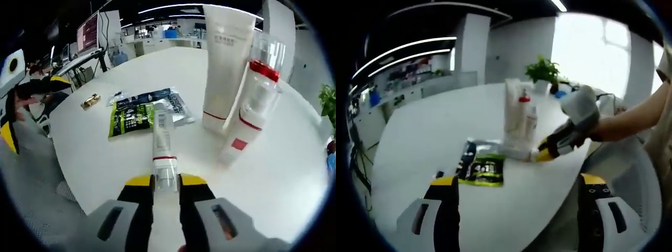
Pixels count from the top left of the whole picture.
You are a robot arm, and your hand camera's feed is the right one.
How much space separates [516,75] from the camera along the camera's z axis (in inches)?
107.48

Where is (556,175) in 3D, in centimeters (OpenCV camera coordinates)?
(10.5, 11.5, 24.8)

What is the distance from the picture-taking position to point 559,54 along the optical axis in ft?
6.09

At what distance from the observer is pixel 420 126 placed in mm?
365

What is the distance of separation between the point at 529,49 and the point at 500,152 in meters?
2.76

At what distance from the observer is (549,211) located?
16.7 cm

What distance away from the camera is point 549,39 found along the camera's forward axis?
5.867ft

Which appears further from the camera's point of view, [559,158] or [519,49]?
[519,49]

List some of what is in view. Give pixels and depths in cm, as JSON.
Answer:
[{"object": "tall tube", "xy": [511, 107], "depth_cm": 30.1}, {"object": "small tube", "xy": [533, 156], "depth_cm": 27.7}, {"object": "potted plant", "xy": [543, 71], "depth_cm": 91.5}, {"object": "sachet", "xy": [483, 165], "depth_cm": 25.3}]

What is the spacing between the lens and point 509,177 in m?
0.24

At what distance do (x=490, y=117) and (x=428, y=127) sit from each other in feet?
0.94

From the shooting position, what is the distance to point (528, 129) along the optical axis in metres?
0.34

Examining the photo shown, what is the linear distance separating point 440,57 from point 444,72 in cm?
163.1

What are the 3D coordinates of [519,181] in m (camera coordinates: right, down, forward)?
(0.010, 0.116, 0.229)

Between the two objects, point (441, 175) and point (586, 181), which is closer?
point (586, 181)

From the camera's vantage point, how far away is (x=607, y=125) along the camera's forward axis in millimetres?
168

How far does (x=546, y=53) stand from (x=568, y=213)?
2.69 meters
